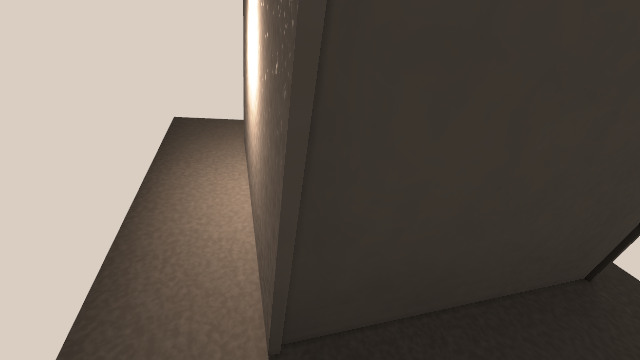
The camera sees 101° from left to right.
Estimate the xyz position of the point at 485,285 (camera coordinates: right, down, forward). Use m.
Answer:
(1.373, 0.875, 2.194)

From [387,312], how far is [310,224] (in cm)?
118.1

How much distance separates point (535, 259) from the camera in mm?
2192

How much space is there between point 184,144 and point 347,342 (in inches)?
139.56

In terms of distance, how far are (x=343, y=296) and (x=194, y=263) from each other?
133.9 cm

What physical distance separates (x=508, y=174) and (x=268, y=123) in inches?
53.45

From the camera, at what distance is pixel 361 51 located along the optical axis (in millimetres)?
897

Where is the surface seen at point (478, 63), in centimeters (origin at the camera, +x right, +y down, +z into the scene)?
(62.8, -46.1, 104.7)

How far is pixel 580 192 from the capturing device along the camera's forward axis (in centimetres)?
180.8

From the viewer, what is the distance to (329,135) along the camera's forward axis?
3.396ft

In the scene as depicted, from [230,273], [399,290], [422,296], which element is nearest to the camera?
[399,290]

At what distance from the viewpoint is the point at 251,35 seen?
234.7 centimetres

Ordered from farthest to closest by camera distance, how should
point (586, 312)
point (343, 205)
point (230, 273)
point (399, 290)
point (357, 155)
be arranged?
point (586, 312), point (230, 273), point (399, 290), point (343, 205), point (357, 155)

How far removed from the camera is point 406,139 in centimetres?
115.1

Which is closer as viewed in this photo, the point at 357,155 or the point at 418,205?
the point at 357,155

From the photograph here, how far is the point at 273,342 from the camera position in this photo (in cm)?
165.3

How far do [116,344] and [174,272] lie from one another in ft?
1.873

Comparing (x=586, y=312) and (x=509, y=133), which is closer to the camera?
(x=509, y=133)

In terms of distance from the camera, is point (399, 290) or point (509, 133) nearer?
point (509, 133)

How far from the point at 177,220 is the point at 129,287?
77.4cm

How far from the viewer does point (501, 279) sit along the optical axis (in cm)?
221.8

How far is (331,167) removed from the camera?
3.674 ft

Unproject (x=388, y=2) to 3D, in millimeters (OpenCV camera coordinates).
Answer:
(217, -563, 838)
